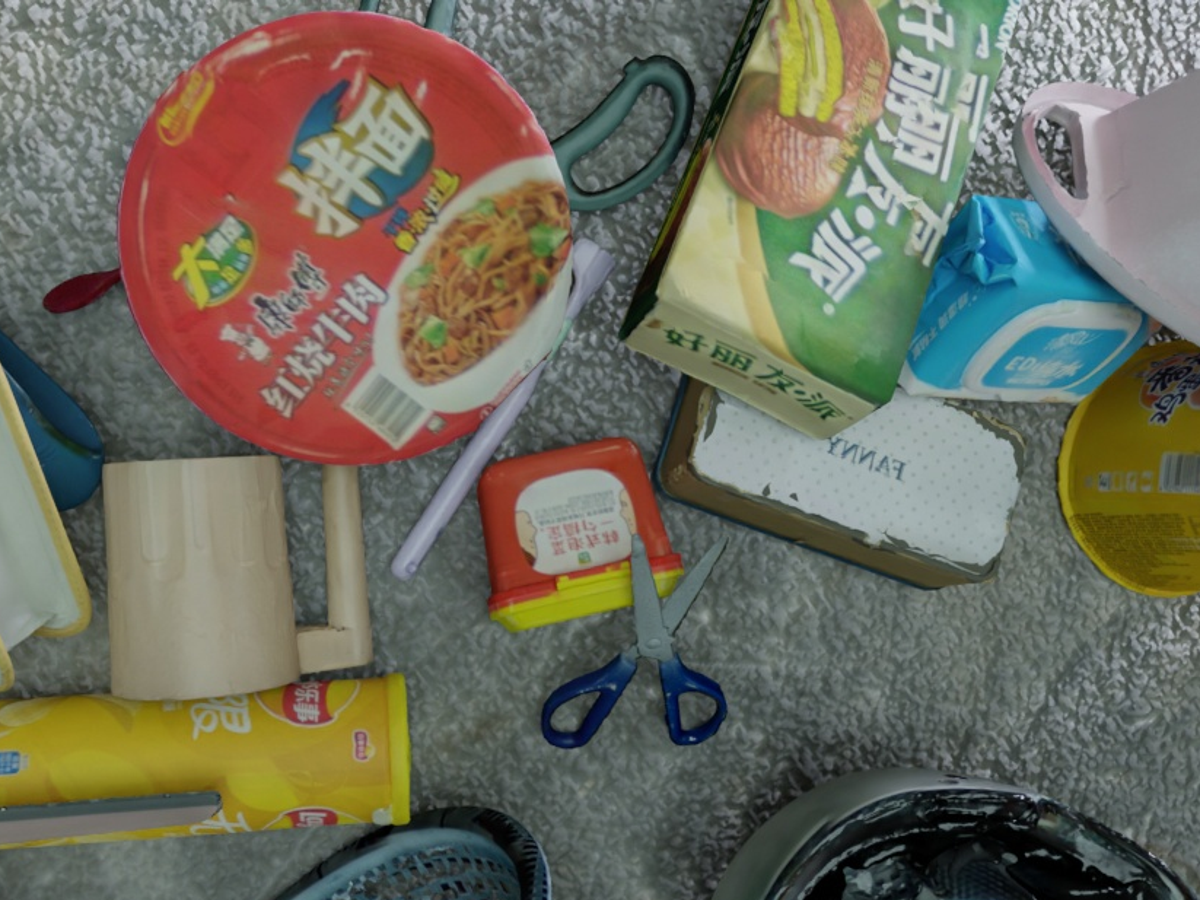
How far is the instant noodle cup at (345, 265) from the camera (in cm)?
59.8
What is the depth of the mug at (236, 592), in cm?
61.9
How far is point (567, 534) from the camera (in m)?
0.596
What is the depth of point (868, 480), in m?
0.629
